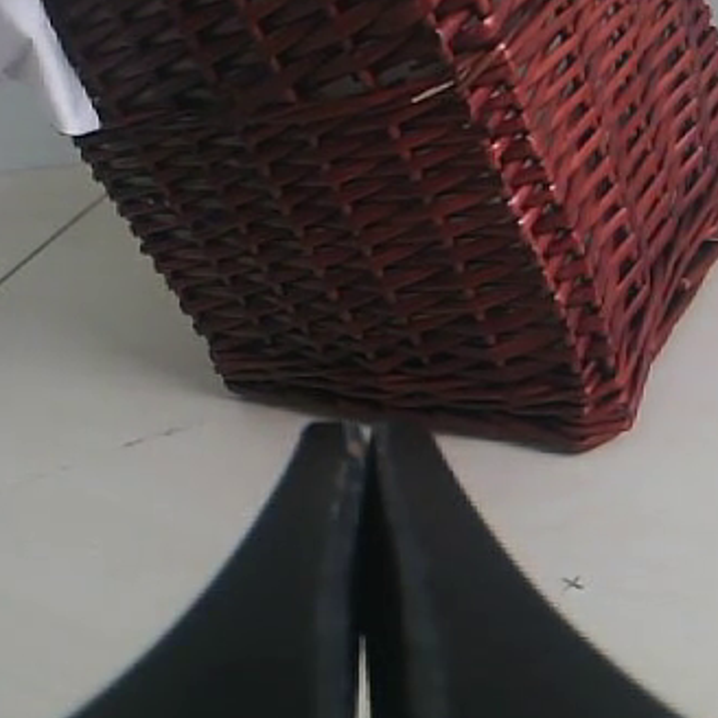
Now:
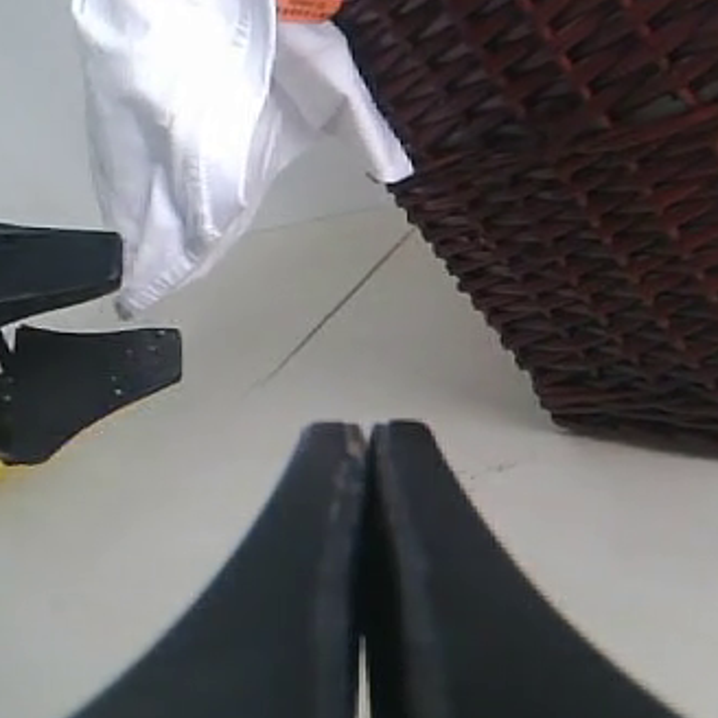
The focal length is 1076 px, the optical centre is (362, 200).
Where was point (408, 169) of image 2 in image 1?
[95, 123]
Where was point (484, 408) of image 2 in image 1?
[160, 372]
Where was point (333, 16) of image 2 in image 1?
out of view
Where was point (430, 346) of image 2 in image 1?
[112, 308]
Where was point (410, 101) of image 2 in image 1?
[102, 54]
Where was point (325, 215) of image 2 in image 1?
[17, 165]
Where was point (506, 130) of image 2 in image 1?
[195, 93]
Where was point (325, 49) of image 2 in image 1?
out of view
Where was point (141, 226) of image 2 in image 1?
out of view
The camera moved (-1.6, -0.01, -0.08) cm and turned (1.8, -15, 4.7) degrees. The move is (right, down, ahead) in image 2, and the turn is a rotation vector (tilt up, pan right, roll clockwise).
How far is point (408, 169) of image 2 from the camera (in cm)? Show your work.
In image 1: (95, 123)
Lens distortion: small
Without the rotation = (95, 123) rotated by (-1.8, 15, -4.7) degrees = (378, 169)
Parallax in x = 378 - 408 = -30 px
Pixels from centre = 378 - 362 = 16 px
Depth = (focal length × move right - pixels from centre × move ahead) / parallax = (1076 × (-1.6) - 16 × (-0.08)) / (-30) = (-1721.6 - (-1.28)) / (-30) = -1720.32 / (-30) = 57.3 cm
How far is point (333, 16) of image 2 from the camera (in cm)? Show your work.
In image 1: out of view, so can't triangulate
Depth by eye ≈ 54.2 cm
